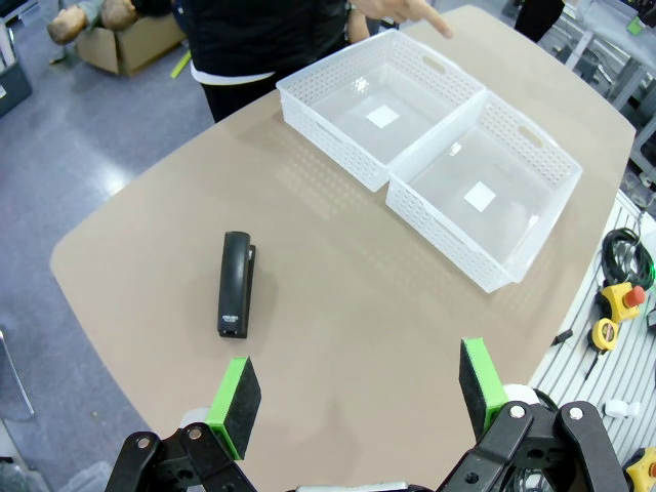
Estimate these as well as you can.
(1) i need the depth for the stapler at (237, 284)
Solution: about 398mm
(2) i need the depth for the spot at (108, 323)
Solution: about 405mm
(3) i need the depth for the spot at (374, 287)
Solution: about 465mm
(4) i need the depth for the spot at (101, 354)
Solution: about 388mm
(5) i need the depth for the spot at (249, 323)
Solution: about 429mm
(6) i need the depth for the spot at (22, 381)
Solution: about 1113mm
